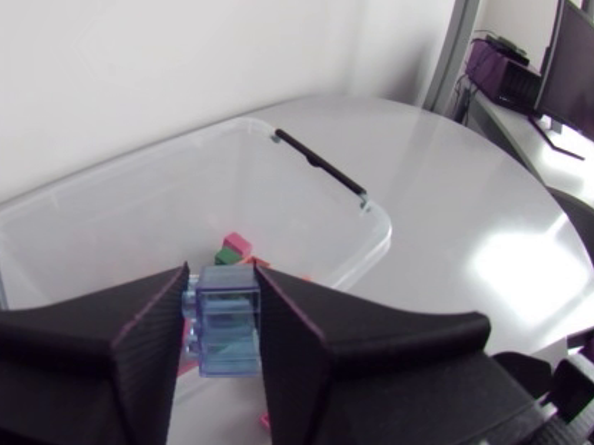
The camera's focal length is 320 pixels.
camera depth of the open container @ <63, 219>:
21.4 centimeters
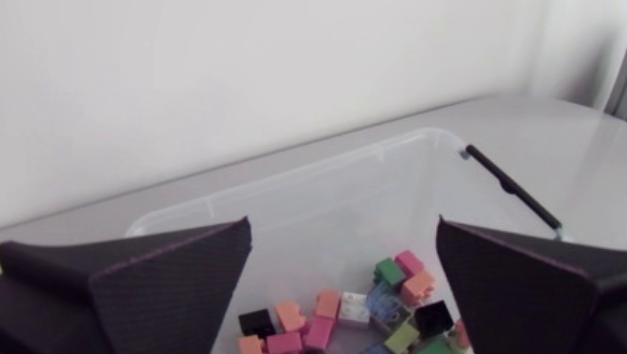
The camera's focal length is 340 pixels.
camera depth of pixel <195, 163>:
52.6 centimeters
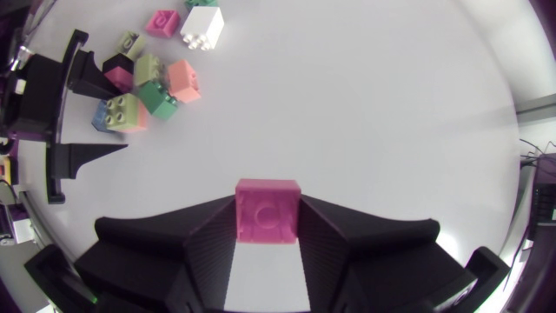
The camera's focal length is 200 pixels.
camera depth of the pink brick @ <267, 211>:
8.8 centimeters
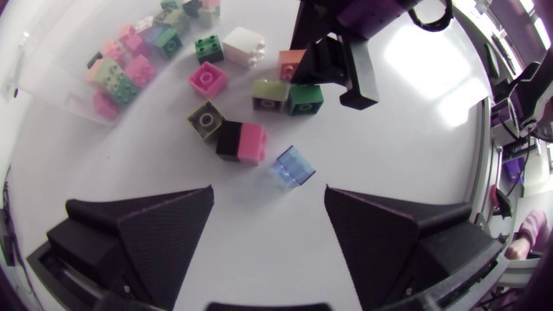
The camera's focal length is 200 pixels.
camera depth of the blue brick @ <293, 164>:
16.6 centimeters
